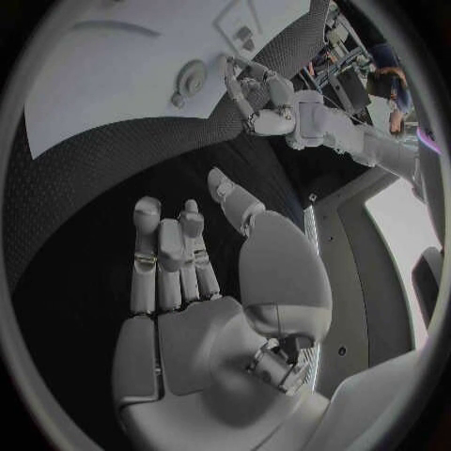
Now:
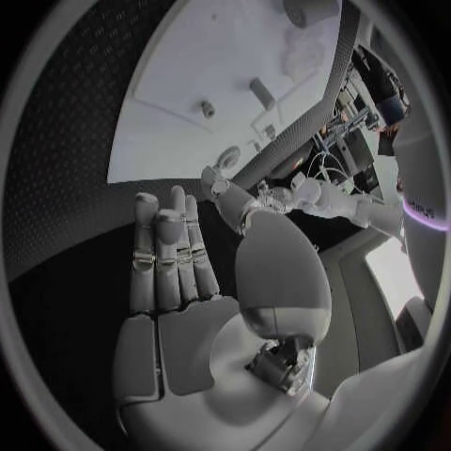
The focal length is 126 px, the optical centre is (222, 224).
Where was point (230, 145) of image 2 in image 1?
[190, 58]
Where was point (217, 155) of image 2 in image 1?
[174, 75]
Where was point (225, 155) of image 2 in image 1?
[184, 72]
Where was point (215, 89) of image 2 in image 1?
out of view
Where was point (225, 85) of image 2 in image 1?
out of view
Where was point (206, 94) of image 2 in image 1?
out of view
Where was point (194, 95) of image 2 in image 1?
out of view
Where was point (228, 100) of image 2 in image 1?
out of view
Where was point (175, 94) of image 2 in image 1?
out of view
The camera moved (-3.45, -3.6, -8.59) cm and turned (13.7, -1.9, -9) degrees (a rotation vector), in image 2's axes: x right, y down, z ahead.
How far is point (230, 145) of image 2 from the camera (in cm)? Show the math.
Match in image 1: (190, 58)
Lens distortion: too large to triangulate
Depth ≈ 25.4 cm
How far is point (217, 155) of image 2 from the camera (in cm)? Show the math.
Match in image 1: (174, 75)
Lens distortion: too large to triangulate
Depth ≈ 26.2 cm
